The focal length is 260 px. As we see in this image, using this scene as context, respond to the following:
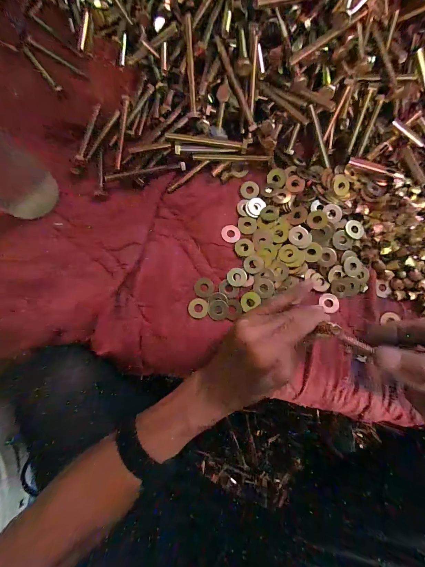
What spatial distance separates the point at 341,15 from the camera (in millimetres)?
265

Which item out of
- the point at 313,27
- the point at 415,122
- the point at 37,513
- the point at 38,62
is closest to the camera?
the point at 37,513

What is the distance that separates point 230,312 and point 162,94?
0.309 metres

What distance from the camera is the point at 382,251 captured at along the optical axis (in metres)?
0.321

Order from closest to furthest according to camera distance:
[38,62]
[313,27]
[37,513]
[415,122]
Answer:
1. [37,513]
2. [313,27]
3. [415,122]
4. [38,62]

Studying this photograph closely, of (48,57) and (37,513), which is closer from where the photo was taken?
(37,513)

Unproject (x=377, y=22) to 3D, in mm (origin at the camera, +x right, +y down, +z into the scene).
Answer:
(193, -304, 302)

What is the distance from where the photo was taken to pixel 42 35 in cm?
38.3

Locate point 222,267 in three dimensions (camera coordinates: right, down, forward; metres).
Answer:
(0.013, -0.020, 0.328)

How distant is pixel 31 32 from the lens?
0.380 m

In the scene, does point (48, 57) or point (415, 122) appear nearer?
point (415, 122)

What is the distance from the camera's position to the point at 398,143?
34.0 centimetres

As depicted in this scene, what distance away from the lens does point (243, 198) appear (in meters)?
0.347

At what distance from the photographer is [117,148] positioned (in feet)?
1.146

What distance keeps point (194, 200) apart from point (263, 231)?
10.2cm

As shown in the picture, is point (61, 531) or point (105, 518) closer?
point (61, 531)

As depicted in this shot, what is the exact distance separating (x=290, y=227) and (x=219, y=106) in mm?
181

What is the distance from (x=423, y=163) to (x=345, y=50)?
0.568 feet

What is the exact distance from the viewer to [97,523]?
28.9cm

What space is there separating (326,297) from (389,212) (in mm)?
132

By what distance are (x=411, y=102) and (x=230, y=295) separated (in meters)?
0.345

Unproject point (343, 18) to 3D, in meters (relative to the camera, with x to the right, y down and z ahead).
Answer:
(0.134, -0.271, 0.265)

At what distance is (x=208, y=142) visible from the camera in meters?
0.336
